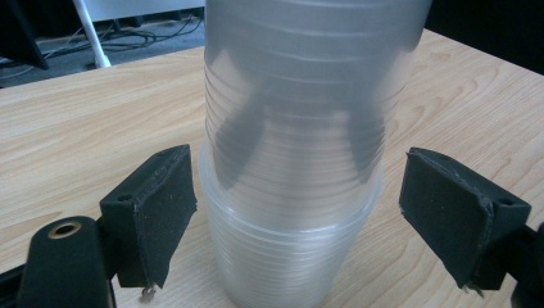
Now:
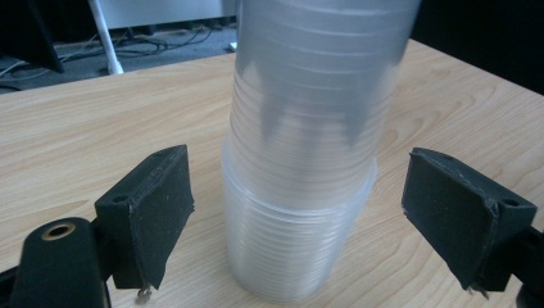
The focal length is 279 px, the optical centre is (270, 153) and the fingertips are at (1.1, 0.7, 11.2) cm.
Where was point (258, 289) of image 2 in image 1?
[252, 307]
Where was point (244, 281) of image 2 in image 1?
[236, 299]
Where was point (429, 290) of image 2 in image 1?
[439, 297]
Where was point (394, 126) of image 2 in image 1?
[394, 115]
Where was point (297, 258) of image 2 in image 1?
[292, 279]
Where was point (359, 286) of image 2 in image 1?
[364, 297]
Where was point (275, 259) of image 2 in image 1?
[268, 281]
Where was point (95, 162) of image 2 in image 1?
[70, 168]
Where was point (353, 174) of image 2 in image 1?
[357, 185]
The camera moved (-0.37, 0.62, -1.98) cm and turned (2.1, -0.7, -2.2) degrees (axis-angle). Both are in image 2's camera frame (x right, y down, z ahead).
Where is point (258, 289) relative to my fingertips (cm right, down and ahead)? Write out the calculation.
Same point in image 1: (252, 307)
Lens distortion: small
With the camera's turn undone = (252, 307) rotated by (-2.1, 0.7, 2.2) degrees = (249, 320)
Shift in y = 320 − 289 = 31 px
Pixels from centre = 320 − 153 = 167 px
Depth = (focal length × move down − pixels from centre × move ahead) / shift = (279 × 0.62 − 167 × (-1.98)) / 31 = (172.98 − (-330.66)) / 31 = 503.64 / 31 = 16.2 cm
Right of the camera = (x − centre x) × depth / focal length = (258 − 270) × 16.2 / 279 = -0.7 cm
Down from the camera = (y − centre y) × depth / focal length = (289 − 153) × 16.2 / 279 = 7.9 cm
Offset = (right, down, depth) − fingertips = (-0.7, 7.9, 16.2) − (1.1, 0.7, 11.2) = (-1.8, 7.2, 5.0) cm
Would the fingertips close on that exact spot? no
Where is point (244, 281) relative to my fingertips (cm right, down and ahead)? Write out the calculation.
Same point in image 1: (236, 299)
Lens distortion: small
With the camera's turn undone = (236, 299) rotated by (-2.1, 0.7, 2.2) degrees = (233, 311)
Shift in y = 311 − 281 = 30 px
Pixels from centre = 311 − 153 = 158 px
Depth = (focal length × move down − pixels from centre × move ahead) / shift = (279 × 0.62 − 158 × (-1.98)) / 30 = (172.98 − (-312.84)) / 30 = 485.82 / 30 = 16.2 cm
Right of the camera = (x − centre x) × depth / focal length = (244 − 270) × 16.2 / 279 = -1.5 cm
Down from the camera = (y − centre y) × depth / focal length = (281 − 153) × 16.2 / 279 = 7.4 cm
Offset = (right, down, depth) − fingertips = (-1.5, 7.4, 16.2) − (1.1, 0.7, 11.2) = (-2.6, 6.7, 5.0) cm
Would the fingertips close on that exact spot? no
